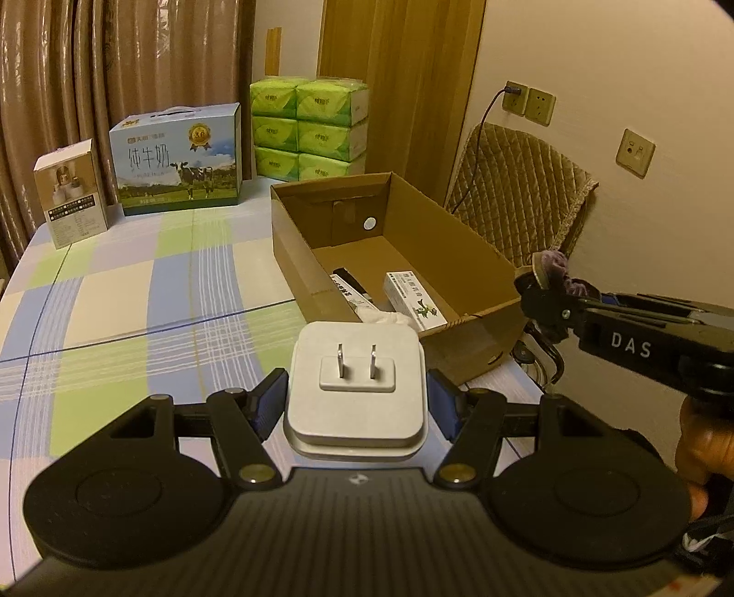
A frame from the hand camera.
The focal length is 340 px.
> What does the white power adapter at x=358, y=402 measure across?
Around 5.3 cm
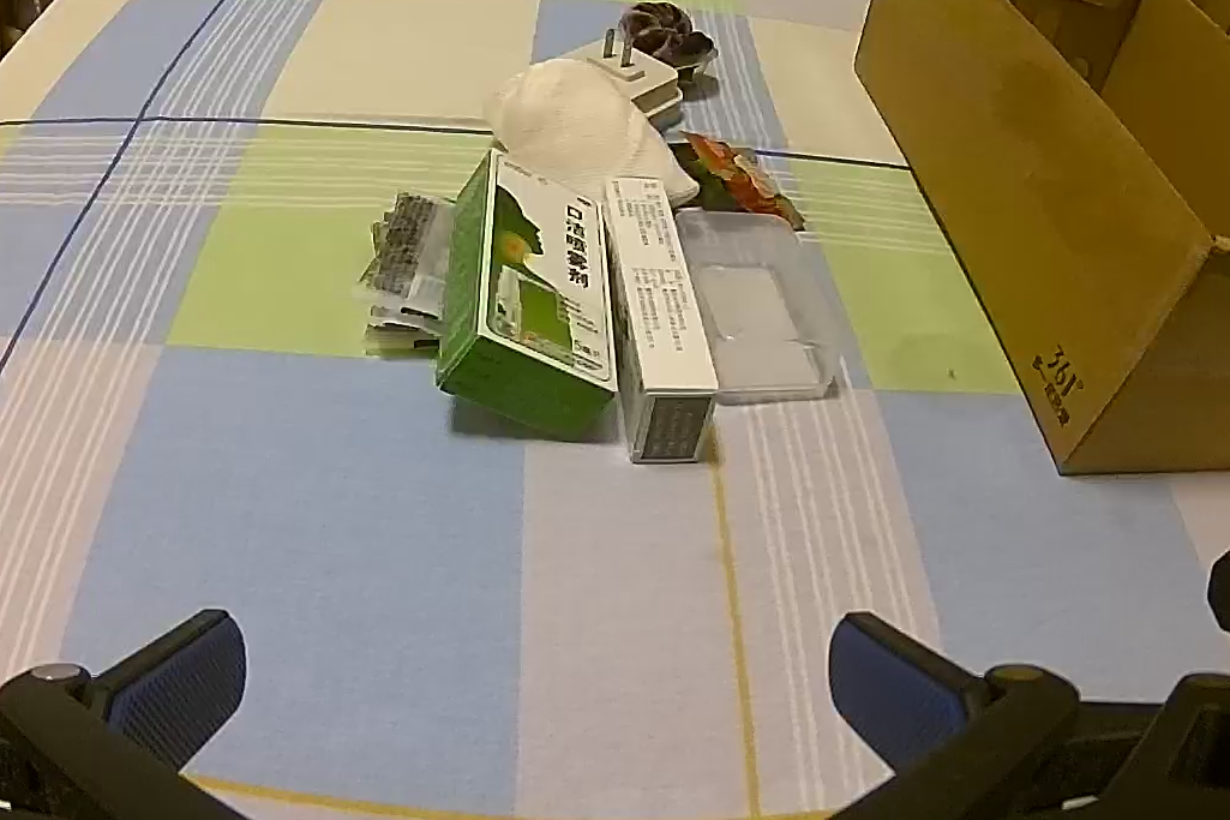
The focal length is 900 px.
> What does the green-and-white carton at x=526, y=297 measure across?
Around 6.1 cm
